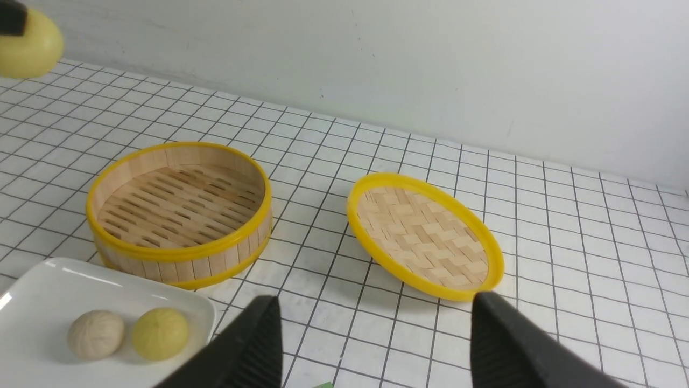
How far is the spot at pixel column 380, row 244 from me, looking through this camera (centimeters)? 61.0 centimeters
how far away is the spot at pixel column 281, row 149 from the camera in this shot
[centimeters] 83.2 centimeters
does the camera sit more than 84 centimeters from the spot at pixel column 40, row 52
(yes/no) No
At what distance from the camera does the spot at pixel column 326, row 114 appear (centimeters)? 93.0 centimeters
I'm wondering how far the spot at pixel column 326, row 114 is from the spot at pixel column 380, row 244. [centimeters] 39.9 centimeters
